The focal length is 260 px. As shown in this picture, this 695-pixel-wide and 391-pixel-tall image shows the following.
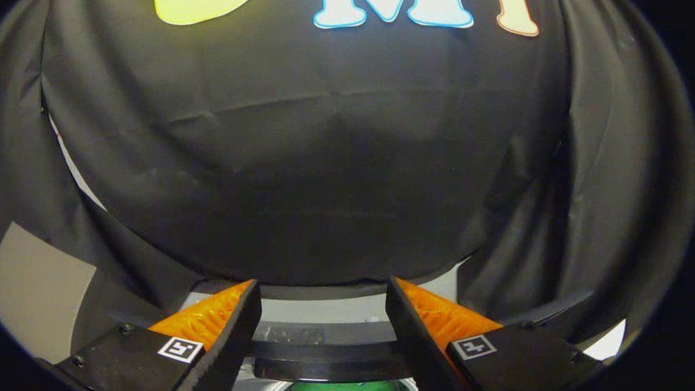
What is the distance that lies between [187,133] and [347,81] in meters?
0.440

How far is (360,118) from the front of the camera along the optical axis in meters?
0.593

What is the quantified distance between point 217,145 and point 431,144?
1.855 feet

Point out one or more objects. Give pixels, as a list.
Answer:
- dark lid (329, 361)
- bright strip (604, 344)

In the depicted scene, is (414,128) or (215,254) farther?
(215,254)

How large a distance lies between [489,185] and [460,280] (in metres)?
0.558

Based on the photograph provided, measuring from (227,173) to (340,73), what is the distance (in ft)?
1.397

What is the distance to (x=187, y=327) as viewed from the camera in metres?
0.082

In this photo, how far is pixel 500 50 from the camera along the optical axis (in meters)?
0.482

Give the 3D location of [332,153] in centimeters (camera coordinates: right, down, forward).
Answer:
(-3.6, -12.3, 64.7)

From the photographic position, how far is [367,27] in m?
0.451

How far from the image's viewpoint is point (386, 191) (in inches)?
29.16

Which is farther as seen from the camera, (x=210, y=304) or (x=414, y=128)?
(x=414, y=128)

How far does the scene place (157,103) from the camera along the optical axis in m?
0.496

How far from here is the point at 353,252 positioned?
915mm

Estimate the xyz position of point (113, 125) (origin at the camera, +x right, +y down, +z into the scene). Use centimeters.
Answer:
(-66.4, -22.2, 48.2)

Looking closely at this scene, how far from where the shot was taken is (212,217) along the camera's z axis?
0.755 metres

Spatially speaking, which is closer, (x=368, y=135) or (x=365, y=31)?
(x=365, y=31)
